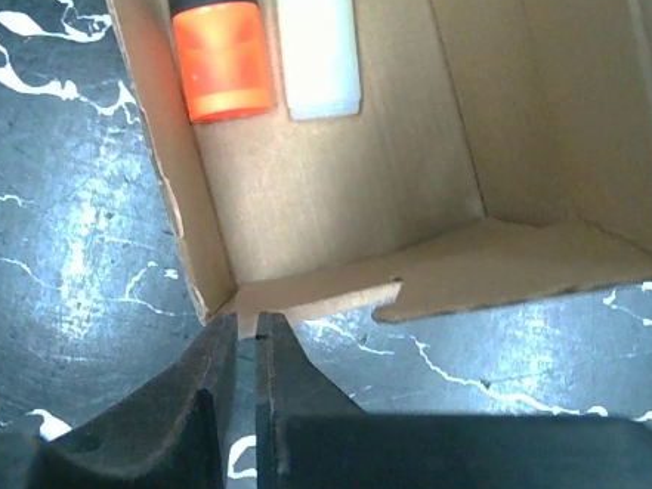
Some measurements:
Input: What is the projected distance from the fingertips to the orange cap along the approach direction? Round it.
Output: 9 cm
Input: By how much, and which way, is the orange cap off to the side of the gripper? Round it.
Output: left: 1 cm
